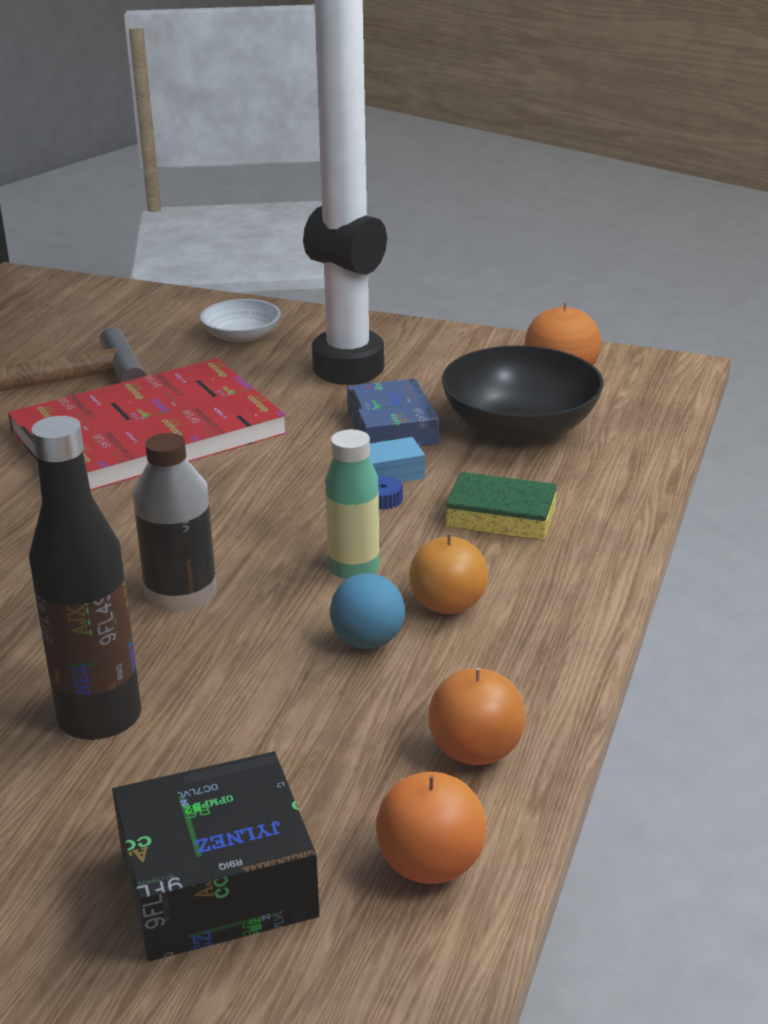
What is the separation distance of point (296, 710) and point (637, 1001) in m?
0.933

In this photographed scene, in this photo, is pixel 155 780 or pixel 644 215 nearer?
pixel 155 780

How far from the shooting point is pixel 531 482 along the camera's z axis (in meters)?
1.215

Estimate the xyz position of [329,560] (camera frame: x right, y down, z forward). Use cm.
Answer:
(-4.5, 4.0, 114.2)

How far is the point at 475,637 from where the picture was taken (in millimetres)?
1066

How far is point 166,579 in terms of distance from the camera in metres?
1.084

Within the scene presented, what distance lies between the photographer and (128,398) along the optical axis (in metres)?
1.376

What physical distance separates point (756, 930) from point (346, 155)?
113.3 centimetres

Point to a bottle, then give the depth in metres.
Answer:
[173,528], 1.060 metres

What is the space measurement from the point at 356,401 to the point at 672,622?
1.201m

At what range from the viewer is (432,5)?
482.0cm

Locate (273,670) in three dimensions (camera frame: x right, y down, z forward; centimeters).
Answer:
(-8.2, 11.8, 103.4)

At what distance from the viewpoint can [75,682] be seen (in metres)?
0.943

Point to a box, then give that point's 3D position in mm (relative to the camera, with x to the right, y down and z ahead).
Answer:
(393, 411), at (9, -96, 1328)

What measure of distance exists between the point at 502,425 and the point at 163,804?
1.859 feet

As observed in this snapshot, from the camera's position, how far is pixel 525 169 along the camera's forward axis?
4.521 meters

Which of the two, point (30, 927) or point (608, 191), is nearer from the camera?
point (30, 927)

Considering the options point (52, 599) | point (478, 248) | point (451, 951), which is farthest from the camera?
point (478, 248)

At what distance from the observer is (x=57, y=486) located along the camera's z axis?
88.0 centimetres
